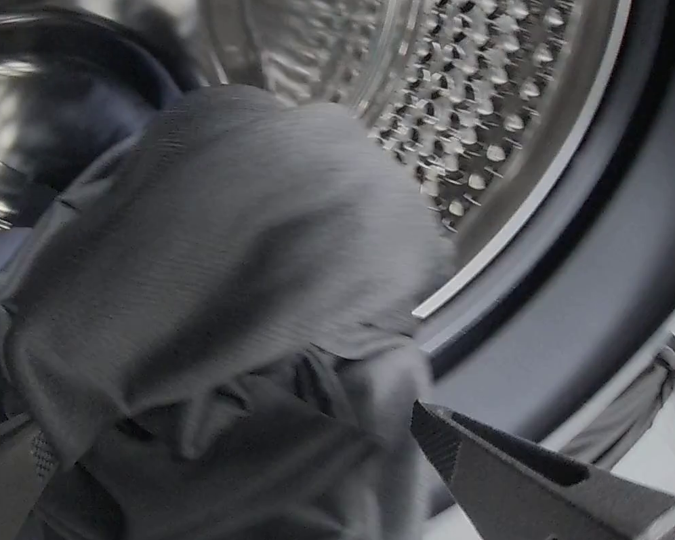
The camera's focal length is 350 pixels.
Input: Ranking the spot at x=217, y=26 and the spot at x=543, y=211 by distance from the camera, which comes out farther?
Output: the spot at x=217, y=26
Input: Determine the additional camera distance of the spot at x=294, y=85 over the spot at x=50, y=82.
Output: ~0.120 meters
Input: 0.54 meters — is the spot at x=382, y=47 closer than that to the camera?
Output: yes
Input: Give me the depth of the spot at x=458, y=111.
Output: ~0.268 meters
